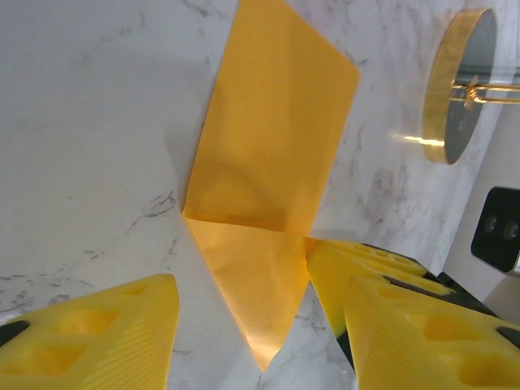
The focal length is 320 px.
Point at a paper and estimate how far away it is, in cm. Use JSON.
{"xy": [284, 93], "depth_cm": 15.2}
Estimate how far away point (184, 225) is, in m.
0.130
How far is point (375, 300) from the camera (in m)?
0.074
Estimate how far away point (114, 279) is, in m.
0.114
